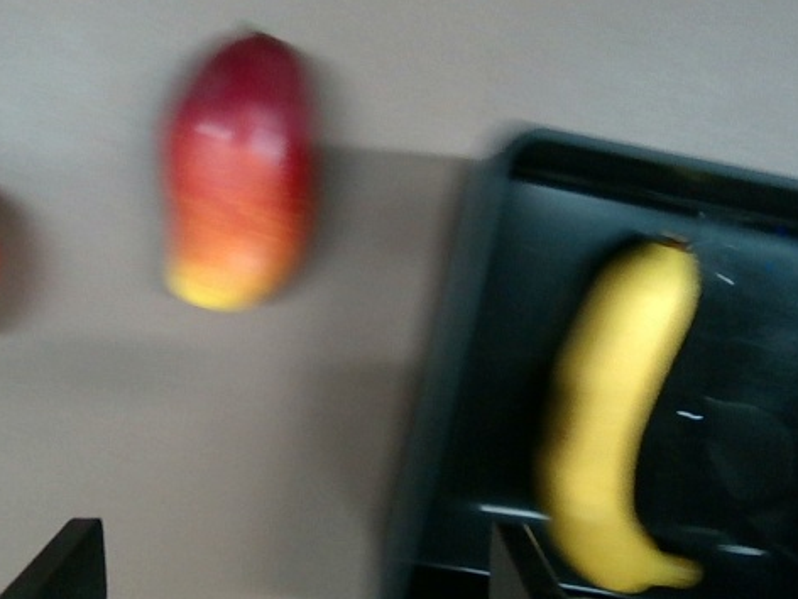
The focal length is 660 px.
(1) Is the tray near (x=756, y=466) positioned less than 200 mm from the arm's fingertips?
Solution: No
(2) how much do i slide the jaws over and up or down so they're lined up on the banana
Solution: Adjust 143 mm right and 47 mm up.
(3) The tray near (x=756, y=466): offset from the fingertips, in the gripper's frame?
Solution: It's 237 mm right, 40 mm down and 186 mm forward in the gripper's frame.
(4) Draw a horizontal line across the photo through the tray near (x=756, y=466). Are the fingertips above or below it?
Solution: The fingertips appear below the tray near (x=756, y=466) in the photo.
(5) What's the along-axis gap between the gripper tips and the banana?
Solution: 134 mm.
